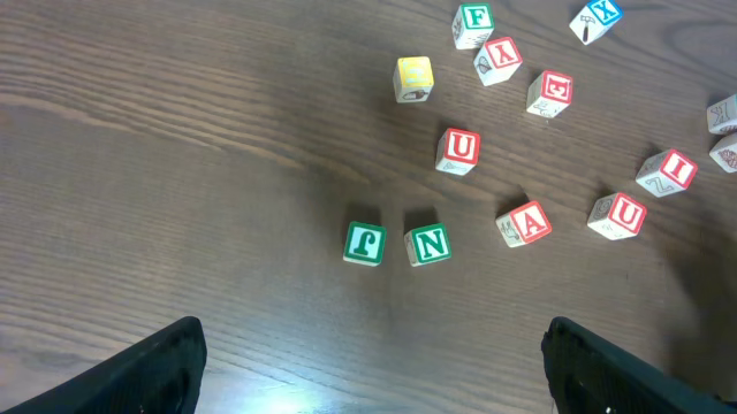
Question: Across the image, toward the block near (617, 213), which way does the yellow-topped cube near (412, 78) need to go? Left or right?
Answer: right

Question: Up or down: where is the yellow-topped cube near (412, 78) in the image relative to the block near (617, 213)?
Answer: up

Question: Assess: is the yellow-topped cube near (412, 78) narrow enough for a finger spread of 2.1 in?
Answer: yep

